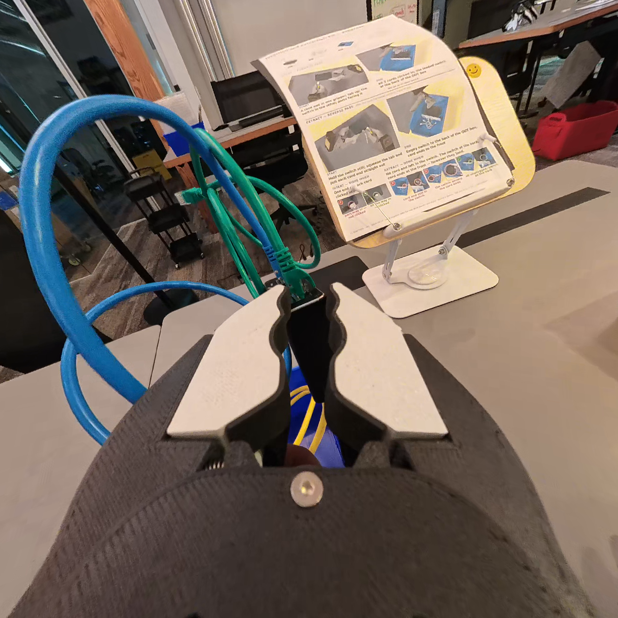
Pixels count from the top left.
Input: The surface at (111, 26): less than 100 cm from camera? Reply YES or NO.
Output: NO
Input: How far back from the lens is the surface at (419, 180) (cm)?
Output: around 40 cm
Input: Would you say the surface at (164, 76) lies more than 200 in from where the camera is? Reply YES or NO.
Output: NO
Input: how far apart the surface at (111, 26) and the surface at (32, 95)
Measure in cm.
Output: around 250 cm
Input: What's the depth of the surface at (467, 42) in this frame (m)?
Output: around 1.94 m
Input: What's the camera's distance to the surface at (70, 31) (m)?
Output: around 2.60 m
